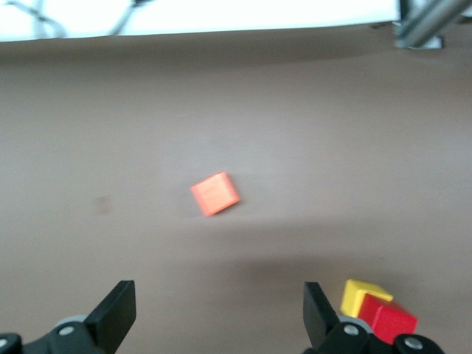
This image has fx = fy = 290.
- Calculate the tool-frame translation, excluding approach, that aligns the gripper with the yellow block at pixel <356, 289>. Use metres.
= 0.183 to the right and 0.119 down
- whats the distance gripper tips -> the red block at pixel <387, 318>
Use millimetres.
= 292
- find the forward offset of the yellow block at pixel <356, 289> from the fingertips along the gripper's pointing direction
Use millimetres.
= 242
